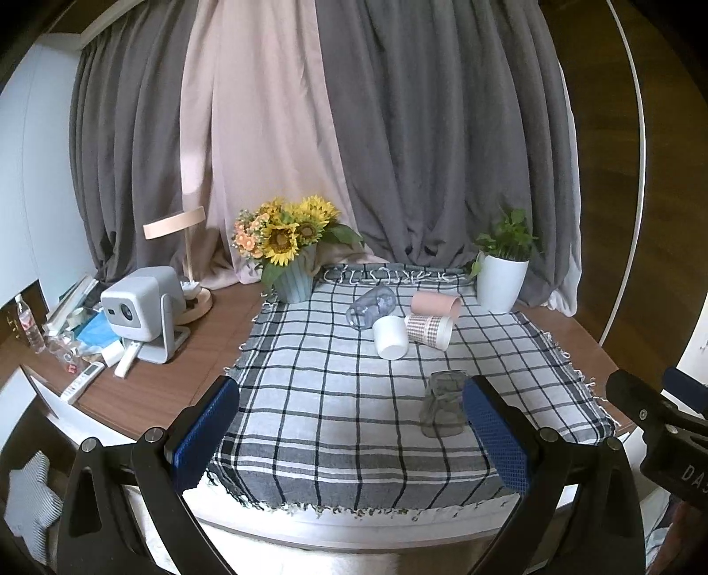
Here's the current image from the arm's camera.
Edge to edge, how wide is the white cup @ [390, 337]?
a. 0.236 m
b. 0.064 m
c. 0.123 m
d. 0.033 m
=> b
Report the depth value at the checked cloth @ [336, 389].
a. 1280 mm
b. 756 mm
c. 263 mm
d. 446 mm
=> d
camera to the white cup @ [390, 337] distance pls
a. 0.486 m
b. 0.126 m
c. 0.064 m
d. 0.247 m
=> a
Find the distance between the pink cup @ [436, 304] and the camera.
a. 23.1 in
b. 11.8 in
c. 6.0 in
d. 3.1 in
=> a
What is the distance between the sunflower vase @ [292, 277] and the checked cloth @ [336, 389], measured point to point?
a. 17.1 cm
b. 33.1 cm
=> b
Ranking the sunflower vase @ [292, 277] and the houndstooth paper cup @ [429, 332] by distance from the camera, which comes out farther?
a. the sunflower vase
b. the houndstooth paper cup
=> a
